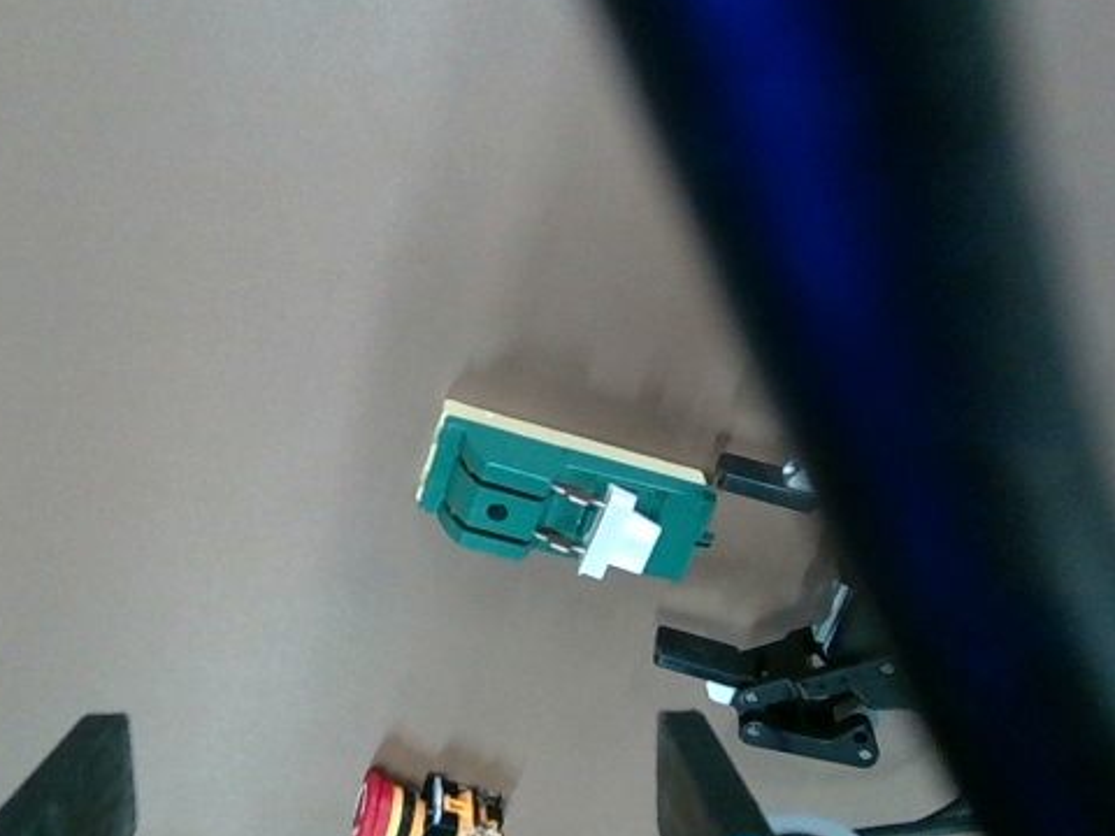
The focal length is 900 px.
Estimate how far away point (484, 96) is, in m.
0.338
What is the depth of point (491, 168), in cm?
34.8
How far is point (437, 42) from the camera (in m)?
0.331
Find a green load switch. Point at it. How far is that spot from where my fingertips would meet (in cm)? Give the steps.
Where the fingertips would meet: pixel (394, 739), depth ~ 16.4 cm
Green load switch: pixel (512, 488), depth ~ 35.3 cm
Forward = object depth - fingertip depth = 35.3 - 16.4 = 18.9 cm
Right of the fingertips ~ 3.4 cm
Down from the fingertips ~ -3.0 cm
Straight-line distance = sqrt(forward**2 + right**2 + down**2) = sqrt(18.9**2 + 3.4**2 + (-3.0)**2) = 19.4 cm
